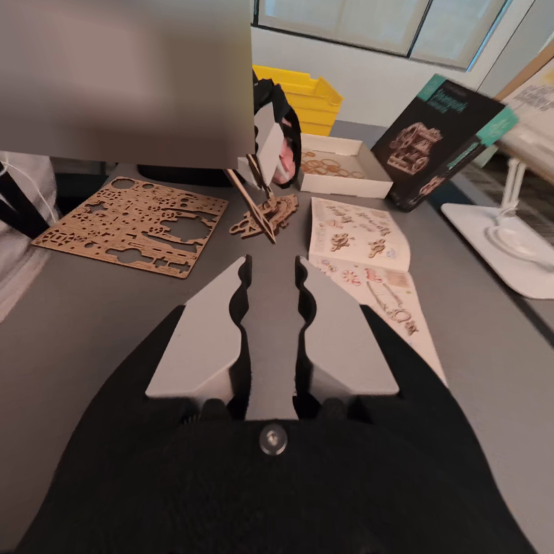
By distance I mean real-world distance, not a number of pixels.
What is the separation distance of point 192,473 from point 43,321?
25.8 centimetres

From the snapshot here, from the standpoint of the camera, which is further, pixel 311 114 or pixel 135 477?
pixel 311 114

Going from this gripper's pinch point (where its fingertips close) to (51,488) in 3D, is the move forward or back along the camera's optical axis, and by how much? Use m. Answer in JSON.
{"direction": "back", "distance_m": 0.107}

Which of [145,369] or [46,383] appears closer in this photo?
[145,369]

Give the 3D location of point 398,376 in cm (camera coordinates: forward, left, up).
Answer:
(6.7, -3.5, -2.9)

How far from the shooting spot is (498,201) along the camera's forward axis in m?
2.340

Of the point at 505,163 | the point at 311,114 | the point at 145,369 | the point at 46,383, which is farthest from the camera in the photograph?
the point at 505,163

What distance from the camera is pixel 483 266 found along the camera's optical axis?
1.175 feet

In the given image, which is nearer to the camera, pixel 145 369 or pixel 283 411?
pixel 145 369

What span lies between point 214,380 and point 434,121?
520mm

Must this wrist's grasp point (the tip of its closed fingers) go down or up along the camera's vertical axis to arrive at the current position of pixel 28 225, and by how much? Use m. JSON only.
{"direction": "up", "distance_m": 0.045}

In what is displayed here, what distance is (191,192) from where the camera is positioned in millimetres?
367

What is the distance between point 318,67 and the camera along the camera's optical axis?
234.1 centimetres

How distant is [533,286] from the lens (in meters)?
0.339

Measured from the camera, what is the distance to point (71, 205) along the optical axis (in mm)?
508

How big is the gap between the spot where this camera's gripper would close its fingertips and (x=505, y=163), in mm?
4376

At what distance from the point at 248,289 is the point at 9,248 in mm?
257

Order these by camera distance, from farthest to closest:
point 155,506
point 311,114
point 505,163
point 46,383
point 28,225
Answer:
point 505,163, point 311,114, point 28,225, point 46,383, point 155,506

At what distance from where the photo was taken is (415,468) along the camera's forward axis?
0.150 ft

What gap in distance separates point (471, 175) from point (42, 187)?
3609mm

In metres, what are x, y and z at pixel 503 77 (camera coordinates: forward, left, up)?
(2.366, -2.307, 2.028)

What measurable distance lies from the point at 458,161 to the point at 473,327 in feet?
0.816

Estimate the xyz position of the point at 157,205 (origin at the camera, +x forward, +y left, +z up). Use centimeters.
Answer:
(33.6, 17.3, 10.4)

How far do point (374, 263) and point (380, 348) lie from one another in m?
0.272

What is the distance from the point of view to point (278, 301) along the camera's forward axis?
26.3cm

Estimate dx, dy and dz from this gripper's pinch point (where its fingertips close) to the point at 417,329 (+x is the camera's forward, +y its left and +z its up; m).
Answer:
(0.112, -0.161, -0.073)

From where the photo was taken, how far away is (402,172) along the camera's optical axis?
422 mm
